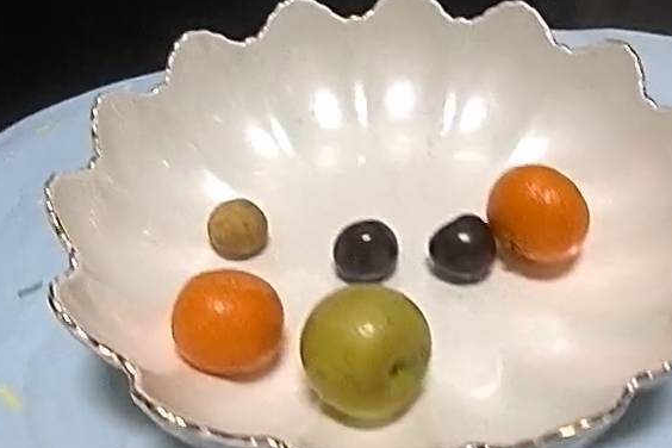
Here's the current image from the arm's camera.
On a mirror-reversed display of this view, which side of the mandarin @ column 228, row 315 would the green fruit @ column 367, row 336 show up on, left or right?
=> Left.
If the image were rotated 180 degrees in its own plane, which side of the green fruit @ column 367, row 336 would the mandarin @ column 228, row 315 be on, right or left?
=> Right.
